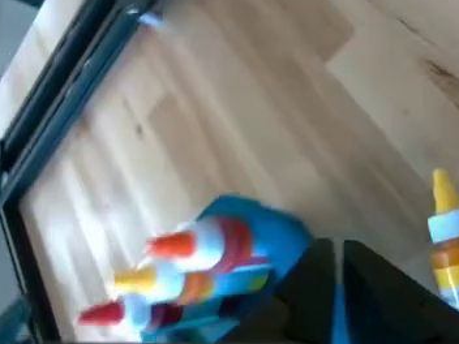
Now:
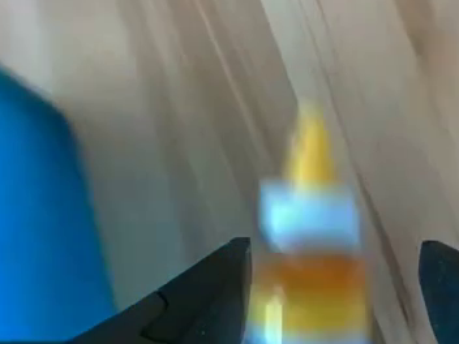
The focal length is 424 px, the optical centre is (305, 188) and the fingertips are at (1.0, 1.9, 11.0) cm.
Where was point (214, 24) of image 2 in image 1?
[356, 145]
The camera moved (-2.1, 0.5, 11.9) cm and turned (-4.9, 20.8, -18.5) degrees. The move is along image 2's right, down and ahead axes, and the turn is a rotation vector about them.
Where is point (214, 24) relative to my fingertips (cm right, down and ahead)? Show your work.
In image 1: (356, 145)
Lens distortion: small
Without the rotation = (356, 145) rotated by (4.9, -20.8, 18.5) degrees = (220, 101)
Shift in y = 101 - 24 = 77 px
Pixels from centre = 101 - 188 = -87 px
Depth = (focal length * move down - pixels from centre * move ahead) / shift = (424 * 0.5 - (-87) * 11.9) / 77 = (212 - (-1035.3)) / 77 = 1247.3 / 77 = 16.2 cm
Right of the camera = (x - centre x) * depth / focal length = (214 - 305) * 16.2 / 424 = -3.5 cm
Down from the camera = (y - centre y) * depth / focal length = (24 - 188) * 16.2 / 424 = -6.3 cm
From the fingertips = (right, down, depth) - fingertips = (-3.5, -6.3, 16.2) - (1.0, 1.9, 11.0) = (-4.5, -8.2, 5.2) cm
Would closing now pinch that exact spot? no
